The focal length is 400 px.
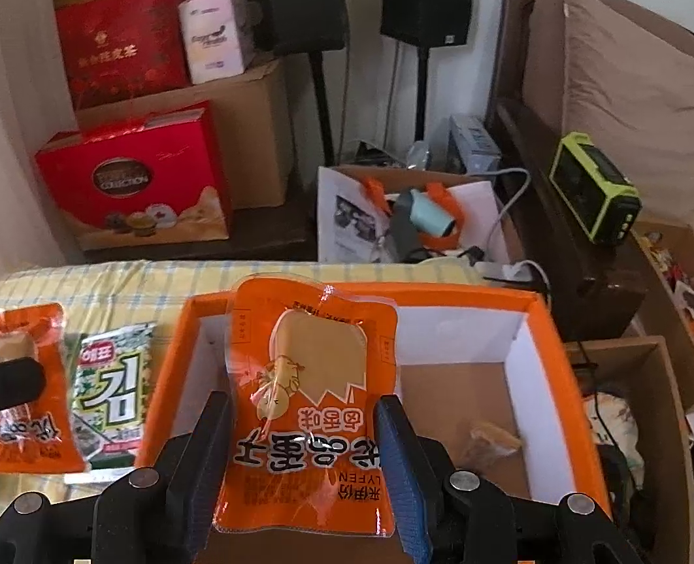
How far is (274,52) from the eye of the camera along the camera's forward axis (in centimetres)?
66.0

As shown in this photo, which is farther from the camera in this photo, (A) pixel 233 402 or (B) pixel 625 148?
(B) pixel 625 148

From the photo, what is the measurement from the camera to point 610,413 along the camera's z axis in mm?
408

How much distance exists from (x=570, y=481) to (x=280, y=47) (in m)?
0.76

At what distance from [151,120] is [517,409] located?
62.4 centimetres

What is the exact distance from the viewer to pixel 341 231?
0.65 m

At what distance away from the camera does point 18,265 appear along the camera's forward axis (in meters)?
0.46

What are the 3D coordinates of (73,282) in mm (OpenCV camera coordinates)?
(-301, -3, 372)

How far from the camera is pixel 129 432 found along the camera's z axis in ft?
0.80

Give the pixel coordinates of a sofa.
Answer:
[640,107]

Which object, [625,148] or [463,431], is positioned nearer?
[463,431]

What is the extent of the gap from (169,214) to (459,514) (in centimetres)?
68.6

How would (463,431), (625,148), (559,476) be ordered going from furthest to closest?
(625,148) > (463,431) > (559,476)

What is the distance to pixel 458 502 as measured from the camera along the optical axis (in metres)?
0.07

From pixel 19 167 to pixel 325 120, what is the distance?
2.024 feet

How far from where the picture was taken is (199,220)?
2.174 ft

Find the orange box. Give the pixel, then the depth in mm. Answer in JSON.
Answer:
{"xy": [466, 297], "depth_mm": 270}

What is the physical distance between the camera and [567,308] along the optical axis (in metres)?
0.47

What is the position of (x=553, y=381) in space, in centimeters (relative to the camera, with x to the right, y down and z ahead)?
(13.3, 6.1, 22.5)
